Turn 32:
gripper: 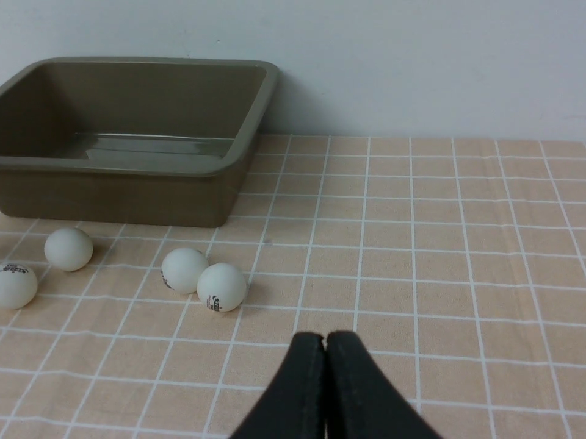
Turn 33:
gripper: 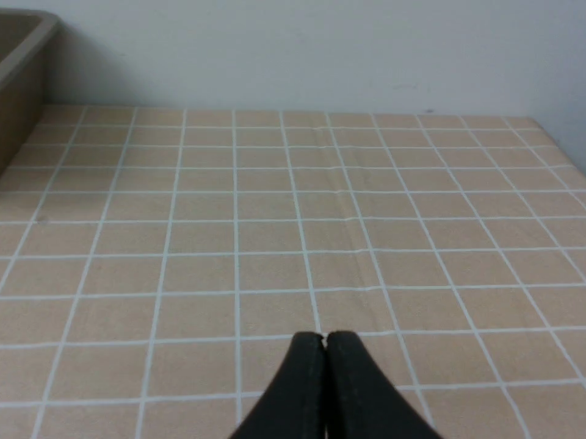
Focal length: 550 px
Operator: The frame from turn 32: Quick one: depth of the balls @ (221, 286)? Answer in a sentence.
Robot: Looking through the camera, the balls @ (221, 286) is about 442 mm away.
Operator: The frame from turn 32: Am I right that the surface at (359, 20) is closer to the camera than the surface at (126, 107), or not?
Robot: yes
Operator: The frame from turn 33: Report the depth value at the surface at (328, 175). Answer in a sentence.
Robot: The surface at (328, 175) sits 474 mm from the camera.
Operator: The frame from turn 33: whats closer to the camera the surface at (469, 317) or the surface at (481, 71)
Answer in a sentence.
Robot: Of the surface at (469, 317) and the surface at (481, 71), the one in front from the camera's view is the surface at (469, 317).
